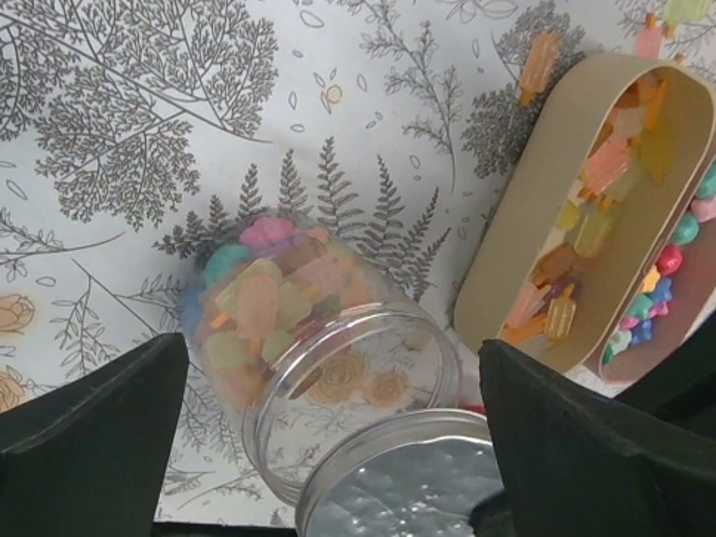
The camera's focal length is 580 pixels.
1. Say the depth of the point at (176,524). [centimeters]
The camera is 32.4cm from the point at (176,524).
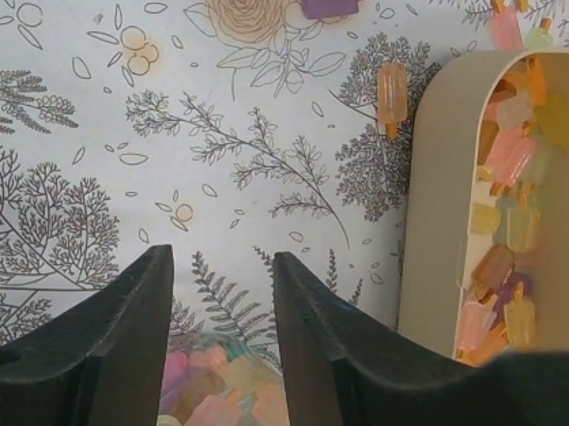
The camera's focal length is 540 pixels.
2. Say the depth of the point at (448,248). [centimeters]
The camera is 25.7cm from the point at (448,248).
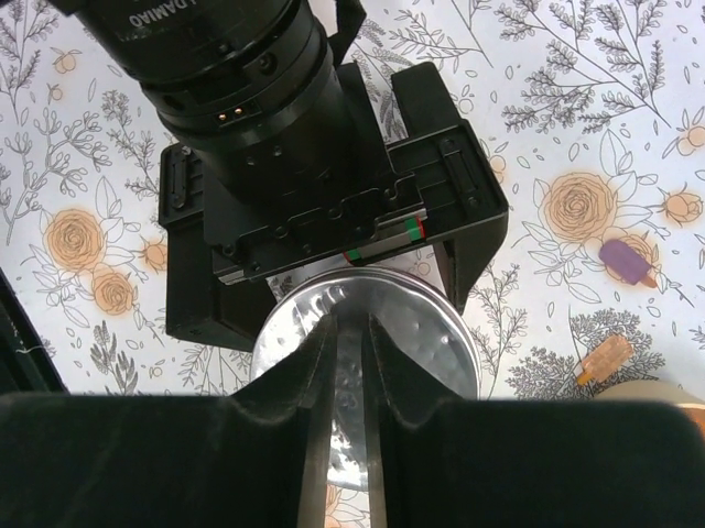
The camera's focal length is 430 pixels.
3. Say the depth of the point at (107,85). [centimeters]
The camera is 25.9cm from the point at (107,85).
